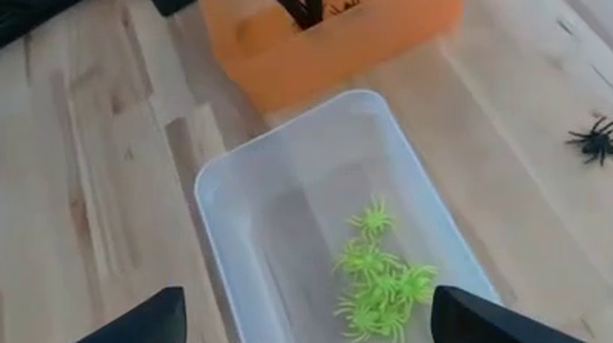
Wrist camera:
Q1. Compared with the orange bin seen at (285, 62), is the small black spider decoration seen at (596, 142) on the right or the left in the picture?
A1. Right

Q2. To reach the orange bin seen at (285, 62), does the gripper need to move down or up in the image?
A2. Up

